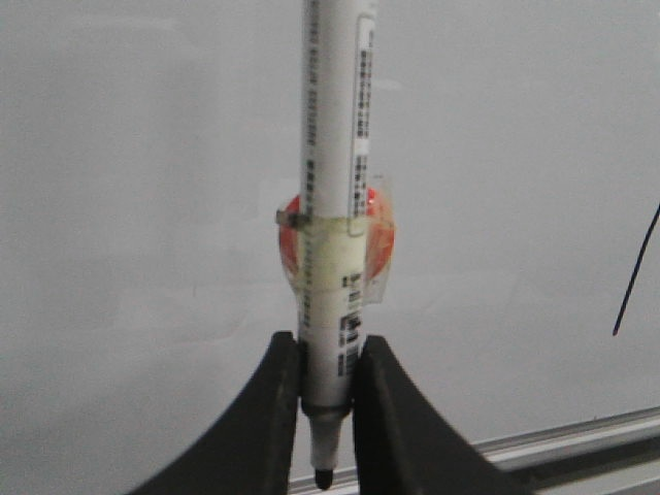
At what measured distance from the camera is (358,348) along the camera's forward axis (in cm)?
11.2

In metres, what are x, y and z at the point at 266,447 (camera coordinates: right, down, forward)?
(-0.009, 0.030, 0.071)

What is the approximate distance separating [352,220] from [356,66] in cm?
2.9

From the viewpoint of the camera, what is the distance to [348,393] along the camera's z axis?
0.372ft

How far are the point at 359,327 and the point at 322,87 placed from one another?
5.1 cm

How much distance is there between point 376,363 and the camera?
0.097 meters

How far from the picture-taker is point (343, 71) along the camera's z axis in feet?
0.314

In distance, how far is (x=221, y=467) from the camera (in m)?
0.066

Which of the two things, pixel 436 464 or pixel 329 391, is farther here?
pixel 329 391

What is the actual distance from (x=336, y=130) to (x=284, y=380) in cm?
4.7

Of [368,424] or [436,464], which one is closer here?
[436,464]

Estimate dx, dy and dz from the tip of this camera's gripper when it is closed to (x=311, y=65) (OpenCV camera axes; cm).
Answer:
(-0.3, -6.4, -2.0)

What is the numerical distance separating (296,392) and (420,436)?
0.086 feet

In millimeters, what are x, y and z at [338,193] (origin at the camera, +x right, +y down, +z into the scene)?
(2, -7, 100)

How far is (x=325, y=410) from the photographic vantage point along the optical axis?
0.365 ft

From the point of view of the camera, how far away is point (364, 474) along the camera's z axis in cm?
9.6

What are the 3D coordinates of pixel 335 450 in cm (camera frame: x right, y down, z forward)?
(0.1, 5.1, 11.7)

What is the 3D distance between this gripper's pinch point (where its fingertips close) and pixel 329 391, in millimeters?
6

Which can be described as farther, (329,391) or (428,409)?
(329,391)

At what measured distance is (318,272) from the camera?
0.104 m

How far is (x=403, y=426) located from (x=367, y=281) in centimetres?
4.2

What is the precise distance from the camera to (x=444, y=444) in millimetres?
74
